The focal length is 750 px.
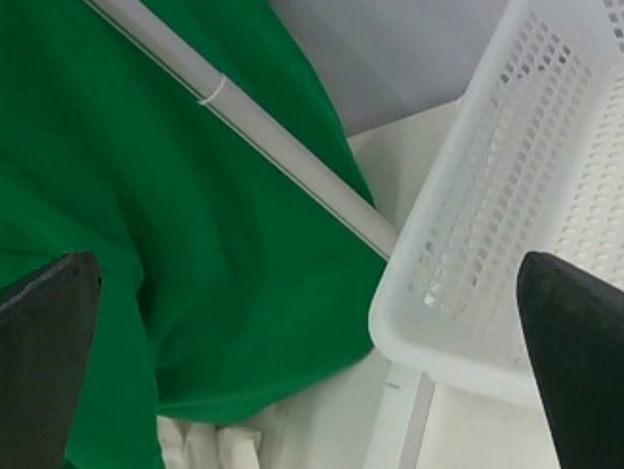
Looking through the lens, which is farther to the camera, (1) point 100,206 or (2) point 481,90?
(2) point 481,90

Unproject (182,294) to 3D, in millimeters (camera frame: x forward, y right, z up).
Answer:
(490, -84, -38)

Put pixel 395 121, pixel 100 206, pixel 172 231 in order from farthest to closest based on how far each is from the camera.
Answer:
1. pixel 395 121
2. pixel 172 231
3. pixel 100 206

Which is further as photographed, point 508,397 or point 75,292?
point 508,397

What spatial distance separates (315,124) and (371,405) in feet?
0.726

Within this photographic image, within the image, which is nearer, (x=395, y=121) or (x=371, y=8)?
(x=371, y=8)

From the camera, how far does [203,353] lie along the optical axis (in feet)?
1.680

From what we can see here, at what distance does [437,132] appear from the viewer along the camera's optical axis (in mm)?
695

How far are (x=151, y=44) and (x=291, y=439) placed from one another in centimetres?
33.7

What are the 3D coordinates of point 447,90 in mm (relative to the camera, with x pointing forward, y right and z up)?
(707, 130, 138)

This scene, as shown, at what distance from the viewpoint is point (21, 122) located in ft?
1.360

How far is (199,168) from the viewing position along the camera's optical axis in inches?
19.42

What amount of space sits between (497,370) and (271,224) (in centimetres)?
20.4

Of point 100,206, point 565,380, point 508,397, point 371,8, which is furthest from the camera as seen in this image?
point 371,8

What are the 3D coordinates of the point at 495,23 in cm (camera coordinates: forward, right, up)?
(63.2, 15.8, 18.2)

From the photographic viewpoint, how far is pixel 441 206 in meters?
0.503

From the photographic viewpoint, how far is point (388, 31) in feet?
2.171

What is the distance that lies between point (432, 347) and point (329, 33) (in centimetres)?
34.5

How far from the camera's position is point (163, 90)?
1.546ft

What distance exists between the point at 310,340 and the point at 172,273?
0.428 ft

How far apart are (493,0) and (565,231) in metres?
0.209

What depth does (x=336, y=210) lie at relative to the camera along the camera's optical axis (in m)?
0.509

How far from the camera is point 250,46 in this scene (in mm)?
570
